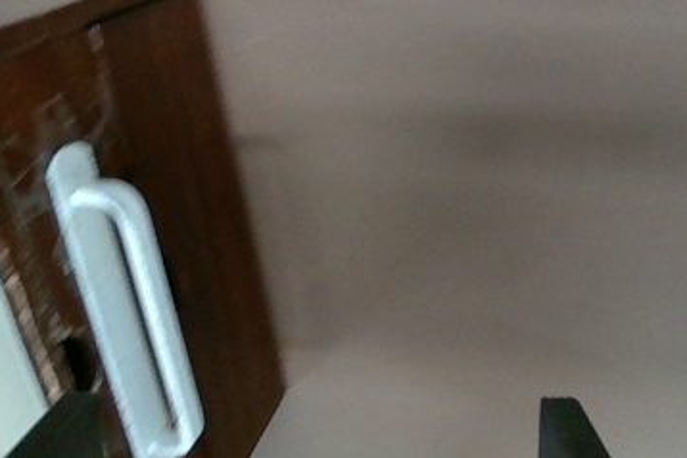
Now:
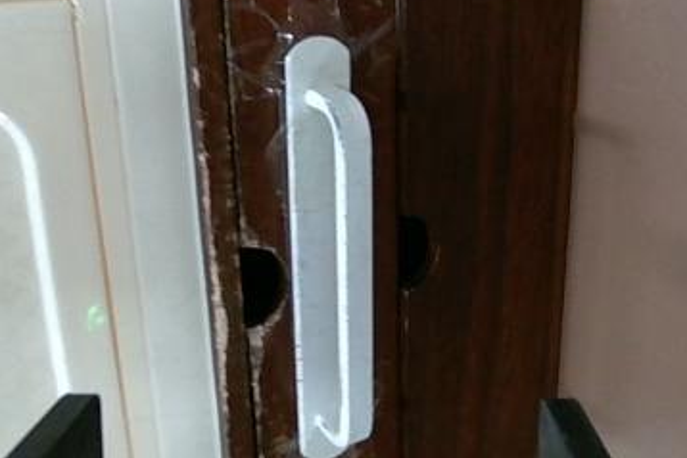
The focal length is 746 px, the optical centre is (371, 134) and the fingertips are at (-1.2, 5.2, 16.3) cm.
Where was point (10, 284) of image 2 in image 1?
out of view
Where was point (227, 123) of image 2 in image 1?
[24, 243]
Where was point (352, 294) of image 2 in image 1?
[165, 331]
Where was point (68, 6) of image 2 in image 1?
out of view
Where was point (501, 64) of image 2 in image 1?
[181, 117]
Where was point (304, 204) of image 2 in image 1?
[96, 281]
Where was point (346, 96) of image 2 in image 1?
[112, 182]
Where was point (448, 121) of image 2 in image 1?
[162, 174]
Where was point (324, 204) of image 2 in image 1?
[110, 275]
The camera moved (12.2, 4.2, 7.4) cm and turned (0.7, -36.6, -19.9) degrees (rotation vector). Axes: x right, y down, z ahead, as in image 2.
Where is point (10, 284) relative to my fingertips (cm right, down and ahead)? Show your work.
Same point in image 1: out of view, so can't triangulate
Depth by eye ≈ 28.5 cm
Right of the camera = (x − centre x) × depth ÷ focal length = (10 − 371) × 28.5 ÷ 746 = -13.8 cm
Down from the camera = (y − centre y) × depth ÷ focal length = (284 − 134) × 28.5 ÷ 746 = 5.7 cm
From the fingertips = (right, down, depth) − fingertips = (-13.8, 5.7, 28.5) − (-1.2, 5.2, 16.3) = (-12.6, 0.5, 12.2) cm
Between the fingers? no
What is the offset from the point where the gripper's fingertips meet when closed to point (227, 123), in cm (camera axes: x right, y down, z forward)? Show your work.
Same point in image 1: (24, 243)
Lens distortion: small
Corrected for the turn = (24, 243) rotated by (-0.7, 36.6, 19.9) degrees = (499, 209)
Parallax in x = 499 − 227 = 272 px
Pixels from centre = 499 − 371 = 128 px
Depth = (focal length × move right − pixels from centre × move ahead) ÷ parallax = (746 × 12.2 − 128 × 7.4) ÷ 272 = (9101.2 − 947.2) ÷ 272 = 8154 ÷ 272 = 30.0 cm
Right of the camera = (x − centre x) × depth ÷ focal length = (227 − 371) × 30.0 ÷ 746 = -5.8 cm
Down from the camera = (y − centre y) × depth ÷ focal length = (123 − 134) × 30.0 ÷ 746 = -0.4 cm
From the fingertips = (right, down, depth) − fingertips = (-5.8, -0.4, 30.0) − (-1.2, 5.2, 16.3) = (-4.6, -5.6, 13.7) cm
Between the fingers? no
